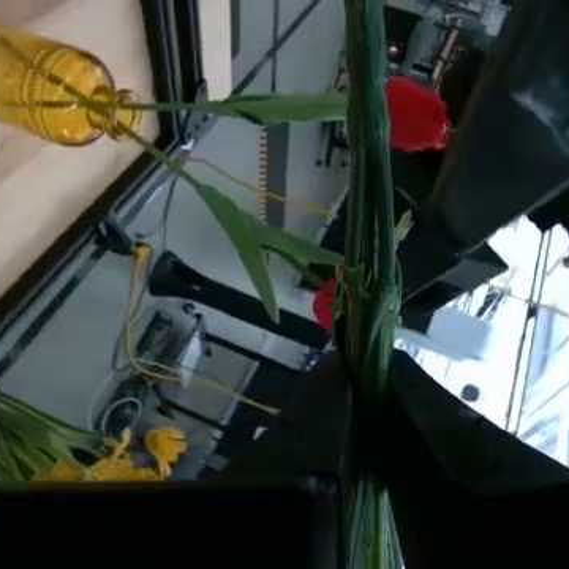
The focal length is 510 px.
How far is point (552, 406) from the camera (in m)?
3.78
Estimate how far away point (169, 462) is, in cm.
23.4
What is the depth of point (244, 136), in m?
3.32
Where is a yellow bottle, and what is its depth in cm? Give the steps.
Pixel: (16, 76)
Endpoints: (17, 126), (50, 40)
Apparent size = √((50 - 17)² + (126 - 40)²) = 92 px
Physical size ≈ 6.1 cm
Depth = focal length × physical size / apparent size = 510 × 6.1 / 92 = 33.8 cm
